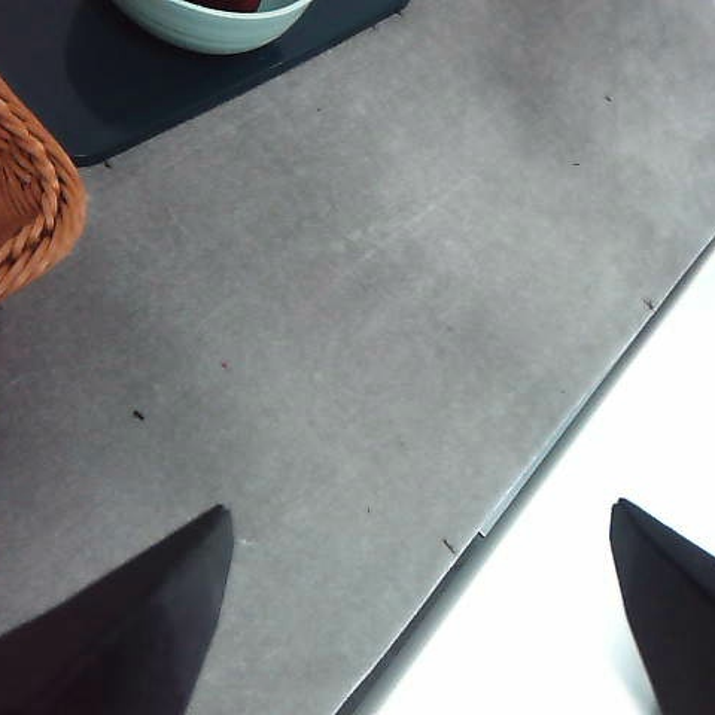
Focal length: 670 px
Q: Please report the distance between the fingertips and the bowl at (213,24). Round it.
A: 11 in
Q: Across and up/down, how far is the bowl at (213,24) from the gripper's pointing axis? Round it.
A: left by 4 in and up by 4 in
